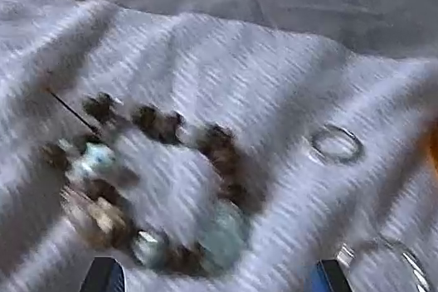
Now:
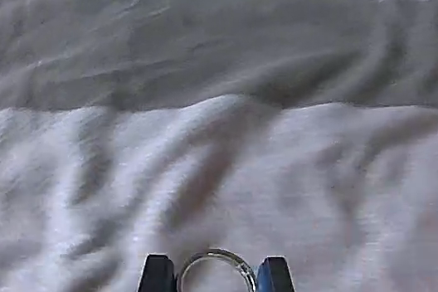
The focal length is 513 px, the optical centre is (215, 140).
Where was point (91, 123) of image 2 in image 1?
[327, 51]
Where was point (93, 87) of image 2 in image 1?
[321, 19]
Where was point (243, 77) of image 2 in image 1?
out of view
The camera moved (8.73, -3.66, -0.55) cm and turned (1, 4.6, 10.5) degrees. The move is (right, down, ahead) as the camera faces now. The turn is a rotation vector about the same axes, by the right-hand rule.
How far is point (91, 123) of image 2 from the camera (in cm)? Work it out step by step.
Match in image 1: (327, 51)
Lens distortion: small
Corrected for the turn = (327, 51) rotated by (-1, -4.6, -10.5) degrees = (268, 46)
Parallax in x = 268 - 91 = 177 px
Pixels from centre = 268 - 215 = 53 px
Depth = (focal length * move right - pixels from centre * move ahead) / parallax = (513 * 8.73 - 53 * (-0.55)) / 177 = (4478.49 - (-29.15)) / 177 = 4507.64 / 177 = 25.5 cm
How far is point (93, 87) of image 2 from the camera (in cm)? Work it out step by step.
Match in image 1: (321, 19)
Lens distortion: small
Corrected for the turn = (321, 19) rotated by (-1, -4.6, -10.5) degrees = (256, 16)
Parallax in x = 256 - 93 = 163 px
Pixels from centre = 256 - 215 = 41 px
Depth = (focal length * move right - pixels from centre * move ahead) / parallax = (513 * 8.73 - 41 * (-0.55)) / 163 = (4478.49 - (-22.55)) / 163 = 4501.04 / 163 = 27.6 cm
